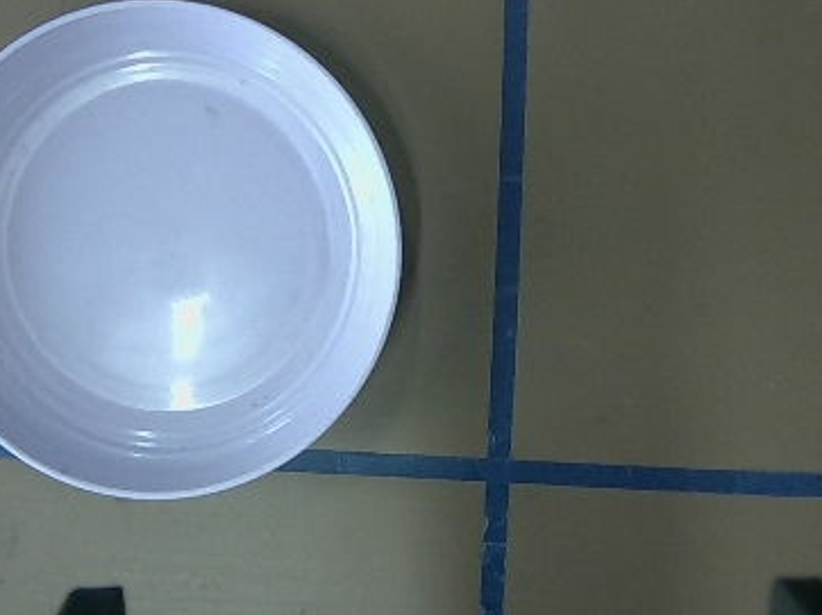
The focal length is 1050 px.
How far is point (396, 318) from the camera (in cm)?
44.0
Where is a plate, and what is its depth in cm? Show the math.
Location: (157, 243)
Endpoints: (153, 1), (153, 498)
Span in the image = 498 - 1 = 497 px
Real span ≈ 20.0 cm
Depth = focal length · real span / span in the image = 1050 · 20.0 / 497 = 42.3 cm
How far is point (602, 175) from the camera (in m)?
0.435
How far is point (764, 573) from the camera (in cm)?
43.3
